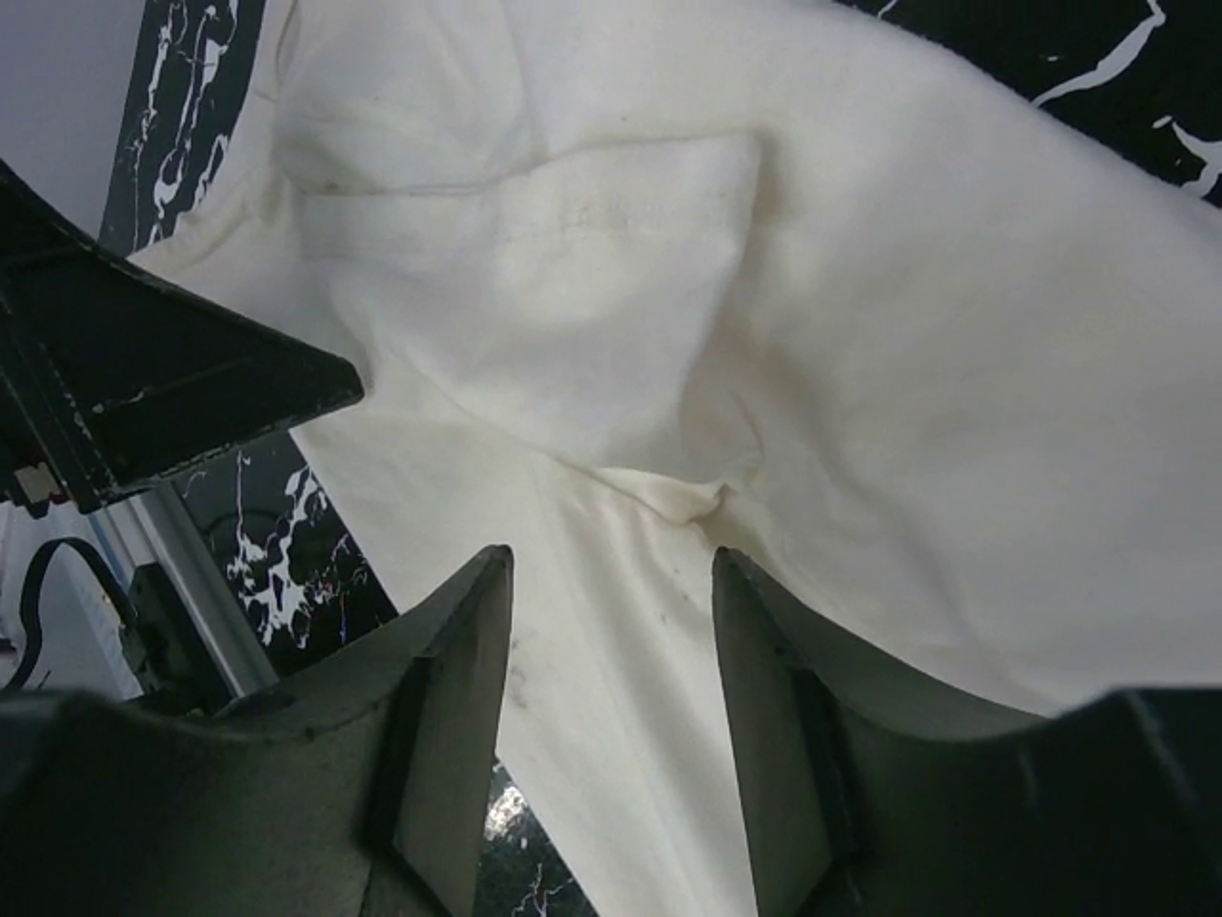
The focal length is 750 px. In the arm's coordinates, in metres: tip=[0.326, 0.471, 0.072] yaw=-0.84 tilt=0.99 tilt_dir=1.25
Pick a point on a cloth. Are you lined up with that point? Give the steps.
Cloth: at (680, 277)
Spot straight below the gripper: (733, 533)
Gap right in the picture ≈ -0.001 m
Gap up in the picture ≈ 0.060 m
Picture right, in the arm's axes = (cos(yaw), sin(yaw)) = (cos(-0.84), sin(-0.84)) = (0.667, -0.745)
Picture up, in the arm's axes = (-sin(yaw), cos(yaw)) = (0.745, 0.667)
Move = gap right * picture right + gap up * picture up = -0.001 * (0.667, -0.745) + 0.060 * (0.745, 0.667) = (0.044, 0.041) m
Goal = tip + move = (0.326, 0.471) + (0.044, 0.041) = (0.370, 0.512) m
Length of the move = sqrt(0.044^2 + 0.041^2) = 0.060 m
Lined up (within 0.02 m)? 0.060 >= 0.02, so no
